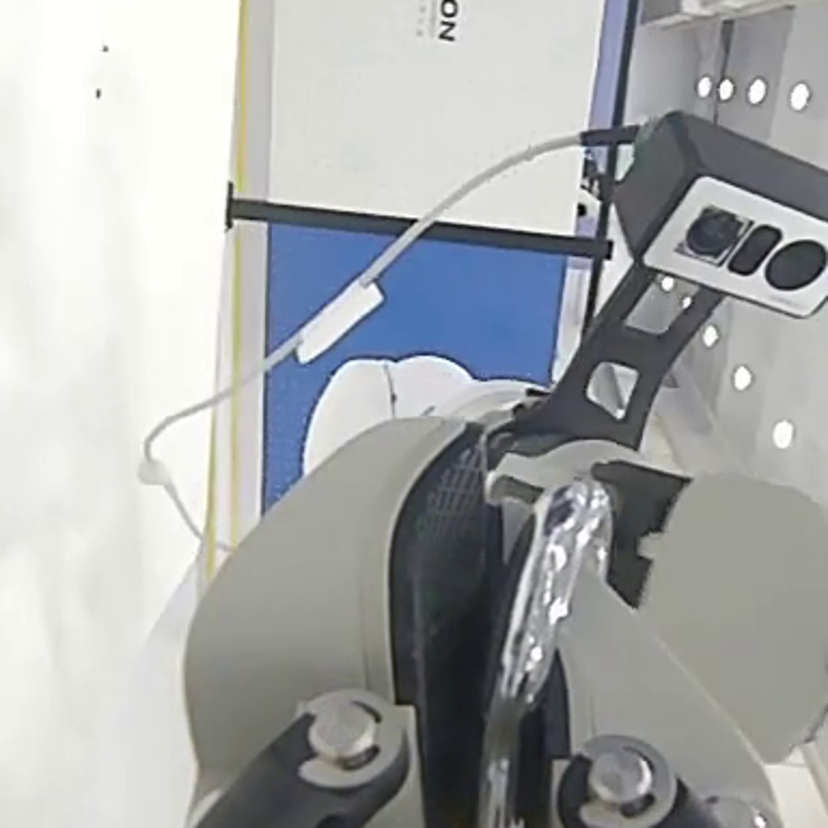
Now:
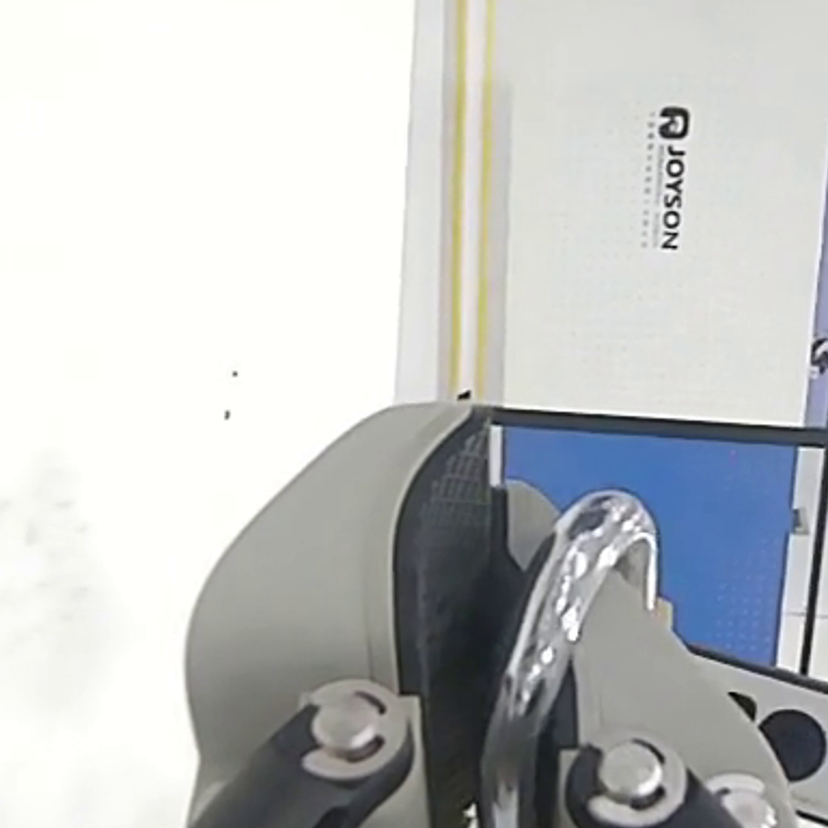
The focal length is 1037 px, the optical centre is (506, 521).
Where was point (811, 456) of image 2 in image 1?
[580, 265]
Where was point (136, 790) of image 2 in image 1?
[30, 482]
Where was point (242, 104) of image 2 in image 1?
out of view
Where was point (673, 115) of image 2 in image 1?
out of view
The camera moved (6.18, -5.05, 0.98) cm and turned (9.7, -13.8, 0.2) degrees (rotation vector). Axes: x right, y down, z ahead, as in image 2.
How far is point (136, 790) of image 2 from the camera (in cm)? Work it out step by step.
Match in image 1: (30, 482)
Lens distortion: small
Without the rotation = (30, 482) rotated by (-9.7, 13.8, -0.2) degrees = (305, 657)
Shift in x = 305 - 136 = 169 px
Pixels from centre = 305 - 506 = -201 px
Depth = (focal length × move right - pixels from centre × move ahead) / shift = (1037 × 6.18 - (-201) × 0.98) / 169 = (6408.66 - (-196.98)) / 169 = 6605.64 / 169 = 39.1 cm
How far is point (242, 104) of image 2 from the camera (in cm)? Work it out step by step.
Match in image 1: out of view, so can't triangulate
Depth ≈ 40.5 cm
